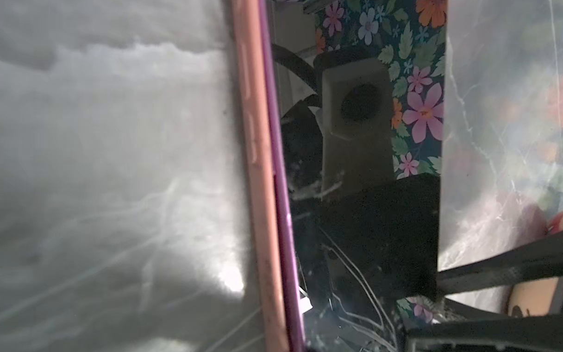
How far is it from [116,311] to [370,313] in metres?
0.083

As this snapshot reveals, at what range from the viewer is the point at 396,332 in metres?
0.118

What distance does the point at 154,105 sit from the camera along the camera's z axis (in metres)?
0.070

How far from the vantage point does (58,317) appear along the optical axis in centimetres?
6.5

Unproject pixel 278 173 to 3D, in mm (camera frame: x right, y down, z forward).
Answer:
(0, 0, 82)

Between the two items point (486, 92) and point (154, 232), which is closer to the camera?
point (154, 232)

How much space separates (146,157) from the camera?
70mm

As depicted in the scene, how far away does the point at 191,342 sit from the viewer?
0.271 feet

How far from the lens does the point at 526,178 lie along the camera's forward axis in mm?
231

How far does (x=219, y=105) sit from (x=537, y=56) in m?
0.232

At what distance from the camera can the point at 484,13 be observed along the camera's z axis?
0.147m

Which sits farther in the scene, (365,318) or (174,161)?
(365,318)

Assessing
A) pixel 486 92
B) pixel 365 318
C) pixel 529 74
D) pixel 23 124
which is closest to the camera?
pixel 23 124

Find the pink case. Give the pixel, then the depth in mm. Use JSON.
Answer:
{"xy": [256, 128], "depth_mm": 79}

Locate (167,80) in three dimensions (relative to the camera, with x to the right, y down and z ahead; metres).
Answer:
(-0.024, -0.018, 0.071)

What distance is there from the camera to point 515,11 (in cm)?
16.7

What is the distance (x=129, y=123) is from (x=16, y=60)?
0.018m

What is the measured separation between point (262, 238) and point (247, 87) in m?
0.037
